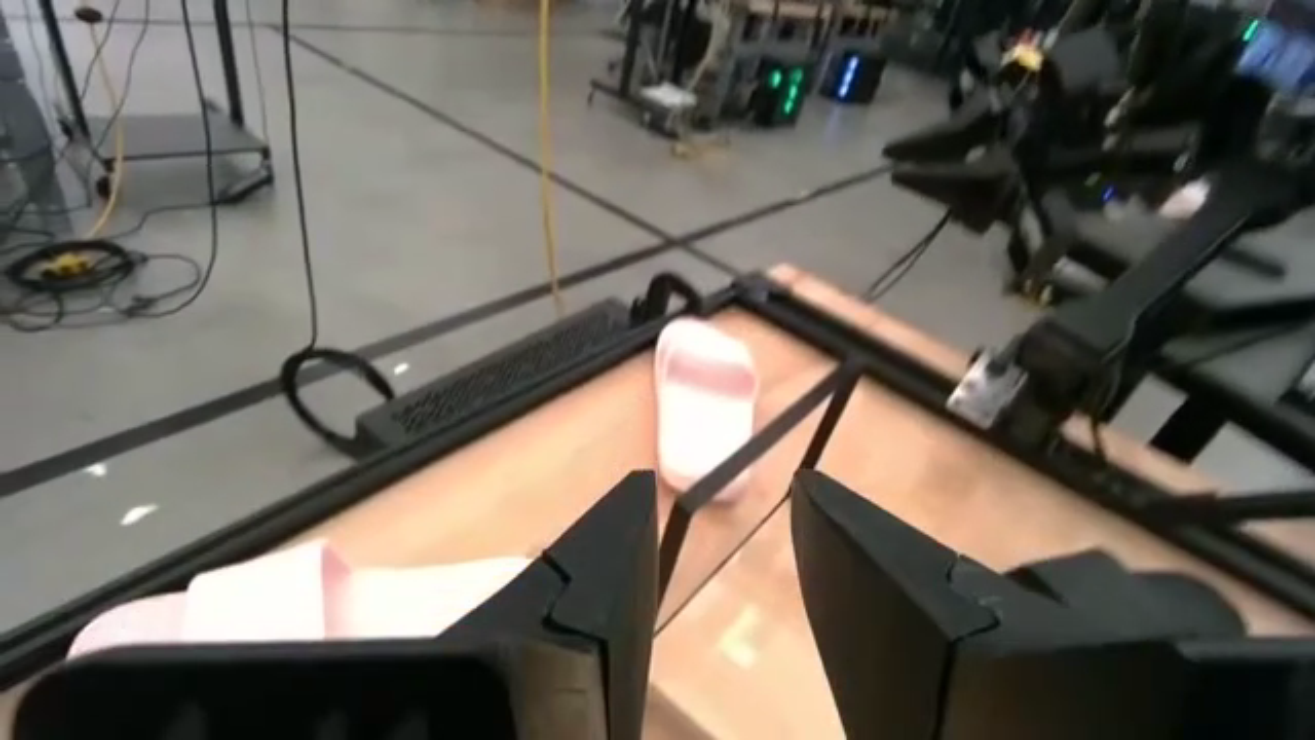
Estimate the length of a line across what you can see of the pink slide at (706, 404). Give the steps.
True size ≈ 9.3 cm
Opposite edges: (658, 404), (753, 404)
Size in pixels = 753 - 658 = 95 px
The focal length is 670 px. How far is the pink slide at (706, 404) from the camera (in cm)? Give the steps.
Distance from the camera = focal length * true size / size in pixels = 670 * 9.3 / 95 = 65.6 cm
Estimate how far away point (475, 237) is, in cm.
269.2
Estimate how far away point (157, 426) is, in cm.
155.9
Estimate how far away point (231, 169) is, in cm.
260.8
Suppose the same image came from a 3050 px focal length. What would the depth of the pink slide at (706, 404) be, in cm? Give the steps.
Distance from the camera = focal length * true size / size in pixels = 3050 * 9.3 / 95 = 298.6 cm
